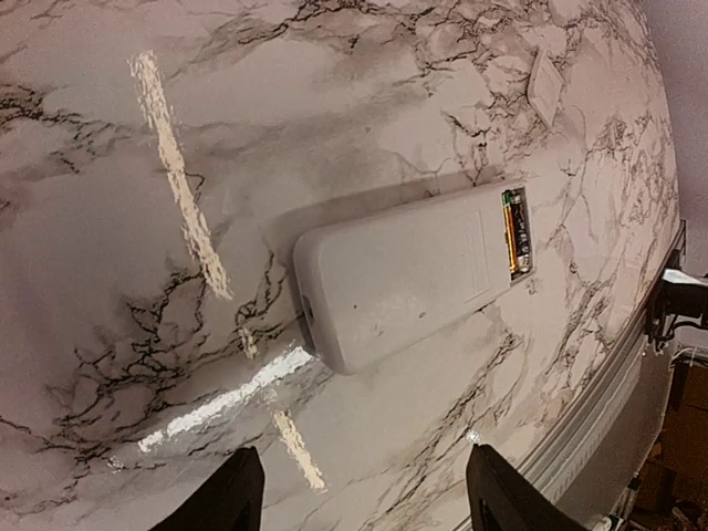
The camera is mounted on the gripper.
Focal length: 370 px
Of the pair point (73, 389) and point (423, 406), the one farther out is point (423, 406).
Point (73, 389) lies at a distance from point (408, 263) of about 13 centimeters.
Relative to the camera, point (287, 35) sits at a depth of 12 centimeters.
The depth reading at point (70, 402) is 9 centimeters.
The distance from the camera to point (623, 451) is 45 centimeters.
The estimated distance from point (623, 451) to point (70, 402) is 67 centimeters.
